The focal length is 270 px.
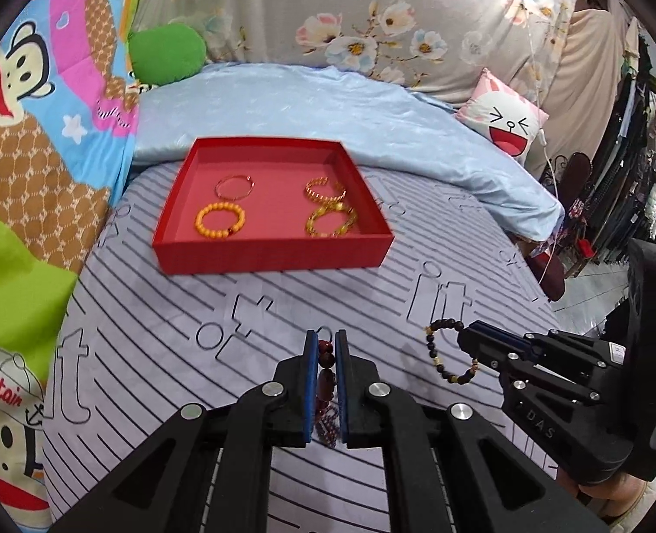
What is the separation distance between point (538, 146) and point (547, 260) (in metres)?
0.626

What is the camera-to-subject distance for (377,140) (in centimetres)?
49.0

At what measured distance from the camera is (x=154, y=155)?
1.135 ft

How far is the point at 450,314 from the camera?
0.278 meters

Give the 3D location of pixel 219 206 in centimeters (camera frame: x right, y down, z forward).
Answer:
(-13.8, -7.7, 31.4)

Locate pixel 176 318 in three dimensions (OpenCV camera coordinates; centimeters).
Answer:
(-13.8, 4.7, 21.3)

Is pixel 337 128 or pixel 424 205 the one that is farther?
pixel 337 128

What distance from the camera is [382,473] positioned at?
161 millimetres

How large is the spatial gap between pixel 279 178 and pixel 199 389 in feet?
1.016

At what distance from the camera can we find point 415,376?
0.224 meters

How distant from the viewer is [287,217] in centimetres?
32.9

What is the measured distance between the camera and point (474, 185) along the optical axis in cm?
51.7

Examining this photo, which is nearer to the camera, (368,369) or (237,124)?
(368,369)

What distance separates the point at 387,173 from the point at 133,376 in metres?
0.481

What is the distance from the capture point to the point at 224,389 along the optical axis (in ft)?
0.606

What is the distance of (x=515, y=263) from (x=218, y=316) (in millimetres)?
447

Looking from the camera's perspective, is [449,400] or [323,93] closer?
[449,400]

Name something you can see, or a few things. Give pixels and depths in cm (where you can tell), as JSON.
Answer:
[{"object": "green cushion", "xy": [167, 52]}, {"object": "cartoon blanket", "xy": [31, 138]}, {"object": "dark red bead bracelet", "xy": [325, 359]}, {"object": "light blue quilt", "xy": [325, 108], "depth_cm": 57.0}, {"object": "red tray", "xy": [273, 253], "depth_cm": 24.7}, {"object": "pink face pillow", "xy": [505, 121], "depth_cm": 81.5}]
